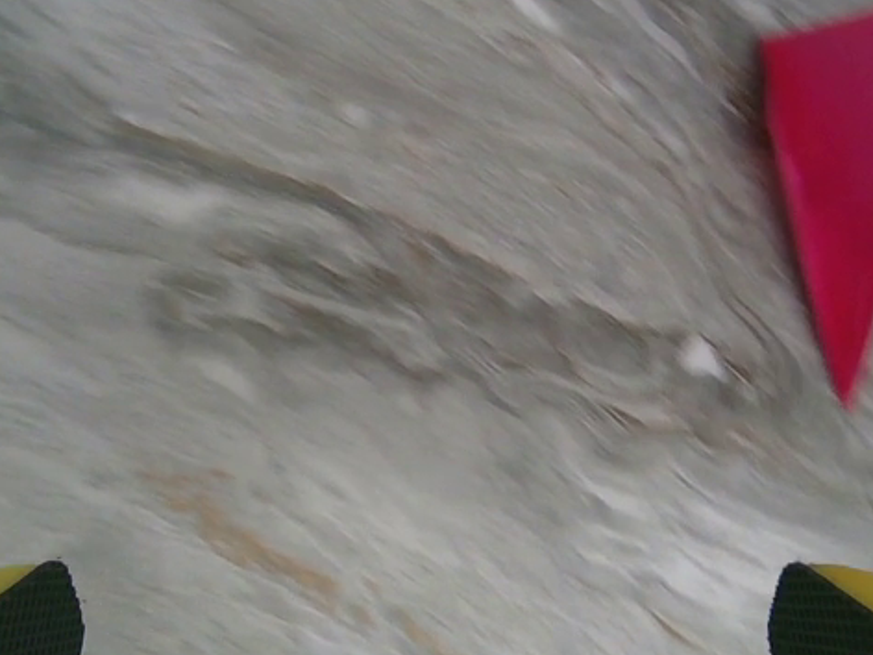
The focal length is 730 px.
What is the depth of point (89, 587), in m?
0.206
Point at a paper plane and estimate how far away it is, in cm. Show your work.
Location: (838, 76)
Edges: (826, 360), (844, 18)
Size in pixels = sqrt((844 - 826)**2 + (360 - 18)**2) = 342 px
Real size ~ 16.5 cm
Depth = focal length * real size / size in pixels = 730 * 16.5 / 342 = 35.2 cm
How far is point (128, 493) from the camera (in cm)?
21.6
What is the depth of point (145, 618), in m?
0.209
